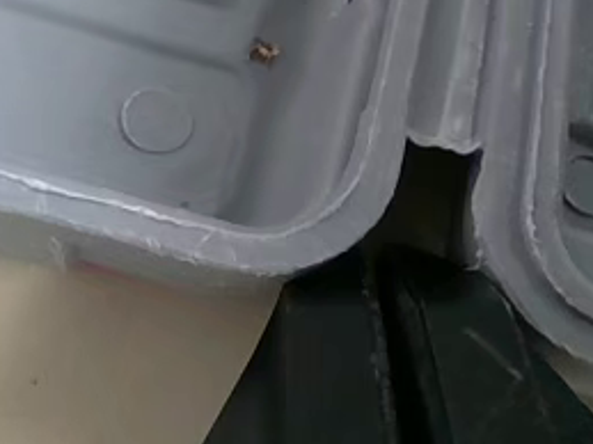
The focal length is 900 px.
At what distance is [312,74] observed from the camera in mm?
98

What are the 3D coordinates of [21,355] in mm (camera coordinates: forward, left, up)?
(92, 28, -13)

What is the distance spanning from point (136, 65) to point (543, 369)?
0.054m

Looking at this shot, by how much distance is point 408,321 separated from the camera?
0.259ft

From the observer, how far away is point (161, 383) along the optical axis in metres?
0.092

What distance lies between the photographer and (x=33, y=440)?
0.295 feet

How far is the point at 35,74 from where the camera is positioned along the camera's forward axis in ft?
0.318

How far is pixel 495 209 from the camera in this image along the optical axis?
0.271ft

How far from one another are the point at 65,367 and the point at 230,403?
0.94 inches

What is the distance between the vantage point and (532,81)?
0.087 meters

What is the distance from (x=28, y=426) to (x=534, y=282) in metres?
0.051

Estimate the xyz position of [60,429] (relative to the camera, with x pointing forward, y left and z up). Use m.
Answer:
(0.090, 0.023, -0.021)

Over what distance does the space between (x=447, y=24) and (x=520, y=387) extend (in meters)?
0.038

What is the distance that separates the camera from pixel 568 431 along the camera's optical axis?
2.65 inches

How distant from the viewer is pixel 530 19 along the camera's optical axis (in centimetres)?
9.1

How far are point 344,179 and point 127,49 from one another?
33mm

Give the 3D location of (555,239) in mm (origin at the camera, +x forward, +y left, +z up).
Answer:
(81, -23, -1)
